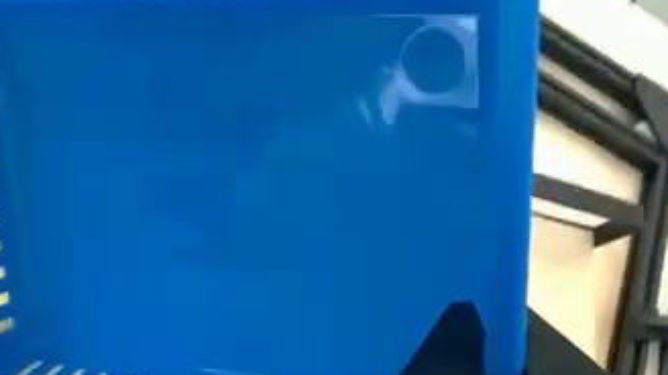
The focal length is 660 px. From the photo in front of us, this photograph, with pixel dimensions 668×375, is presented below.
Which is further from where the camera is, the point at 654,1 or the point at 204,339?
the point at 654,1

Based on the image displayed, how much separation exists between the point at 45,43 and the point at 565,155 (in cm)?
41.6

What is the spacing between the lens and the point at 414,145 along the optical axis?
15.8cm

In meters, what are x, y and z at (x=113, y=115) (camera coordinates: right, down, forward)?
(-0.061, -0.020, 0.193)

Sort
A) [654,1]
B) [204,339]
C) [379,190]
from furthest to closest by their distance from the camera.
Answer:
[654,1]
[204,339]
[379,190]

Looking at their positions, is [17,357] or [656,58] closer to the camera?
[17,357]

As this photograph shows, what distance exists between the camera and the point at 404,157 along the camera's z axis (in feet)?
0.523

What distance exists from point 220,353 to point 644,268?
0.397 meters

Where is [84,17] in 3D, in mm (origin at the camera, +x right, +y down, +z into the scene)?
(-67, -46, 191)

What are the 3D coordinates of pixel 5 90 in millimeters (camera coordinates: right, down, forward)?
(-96, -28, 207)

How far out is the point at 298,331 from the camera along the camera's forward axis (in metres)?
0.182

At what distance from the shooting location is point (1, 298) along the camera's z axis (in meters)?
0.215

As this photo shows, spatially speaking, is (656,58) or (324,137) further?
(656,58)

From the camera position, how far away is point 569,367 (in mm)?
75

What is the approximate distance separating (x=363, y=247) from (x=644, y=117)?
451 mm

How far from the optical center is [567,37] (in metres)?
0.550

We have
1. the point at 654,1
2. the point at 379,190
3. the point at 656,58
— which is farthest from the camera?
the point at 654,1

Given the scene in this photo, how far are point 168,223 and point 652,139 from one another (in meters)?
0.459

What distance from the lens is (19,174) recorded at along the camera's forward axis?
0.212 m

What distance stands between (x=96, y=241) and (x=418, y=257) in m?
0.101

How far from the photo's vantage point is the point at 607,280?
48.5cm

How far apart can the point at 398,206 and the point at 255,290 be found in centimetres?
5.0

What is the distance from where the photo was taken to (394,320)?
0.169 meters
